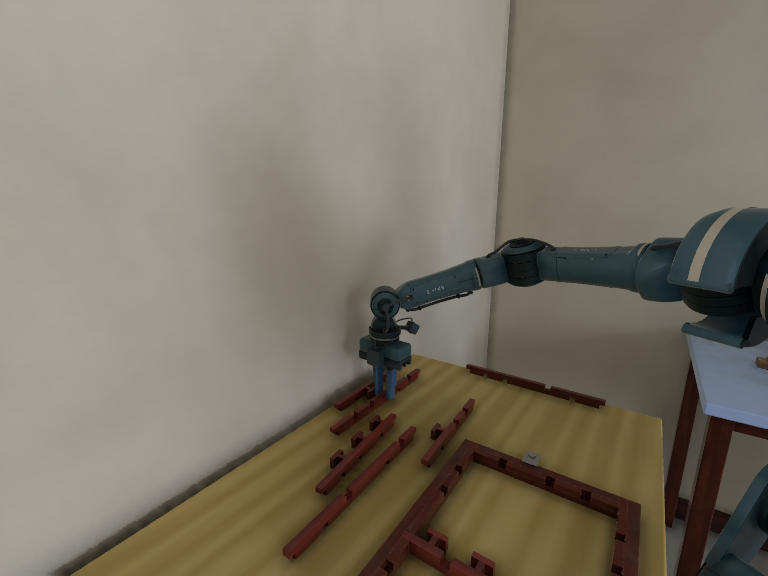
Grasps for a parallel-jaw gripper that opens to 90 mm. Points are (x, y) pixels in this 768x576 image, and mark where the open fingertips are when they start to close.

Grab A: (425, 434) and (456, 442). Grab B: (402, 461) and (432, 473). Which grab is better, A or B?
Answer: A

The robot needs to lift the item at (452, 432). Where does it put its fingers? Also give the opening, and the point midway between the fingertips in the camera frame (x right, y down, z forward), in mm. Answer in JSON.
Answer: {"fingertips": [[426, 438], [465, 430]], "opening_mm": 85, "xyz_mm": [120, 281, 730]}

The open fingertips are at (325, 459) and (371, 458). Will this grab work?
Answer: Yes

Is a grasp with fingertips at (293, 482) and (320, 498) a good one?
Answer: No

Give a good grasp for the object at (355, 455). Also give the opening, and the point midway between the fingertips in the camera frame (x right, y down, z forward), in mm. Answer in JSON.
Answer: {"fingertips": [[344, 446], [369, 456]], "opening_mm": 55, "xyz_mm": [-49, 293, 680]}

